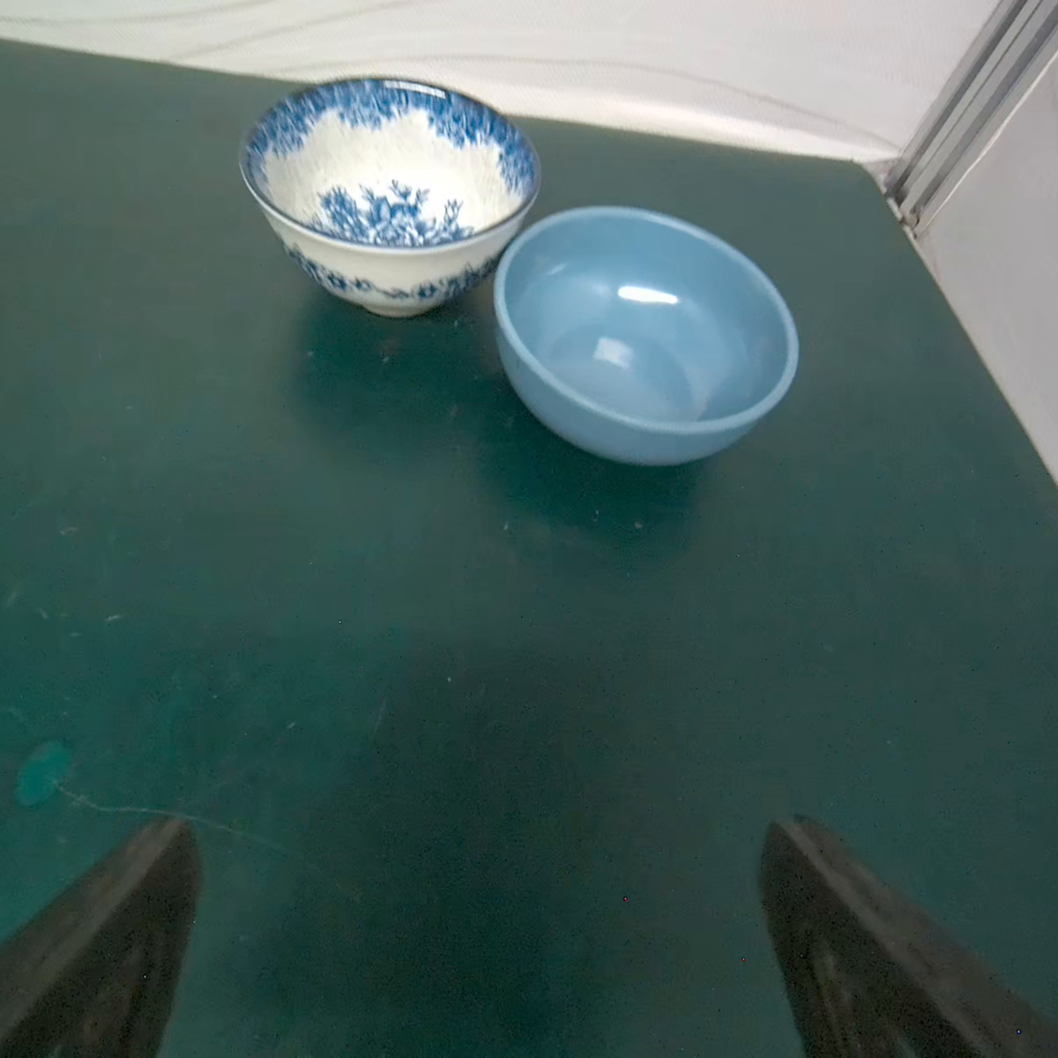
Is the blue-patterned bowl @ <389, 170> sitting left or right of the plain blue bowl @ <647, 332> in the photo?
left
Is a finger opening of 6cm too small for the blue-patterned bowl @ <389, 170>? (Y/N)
Y
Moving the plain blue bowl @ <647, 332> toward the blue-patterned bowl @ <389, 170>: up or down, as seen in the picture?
up
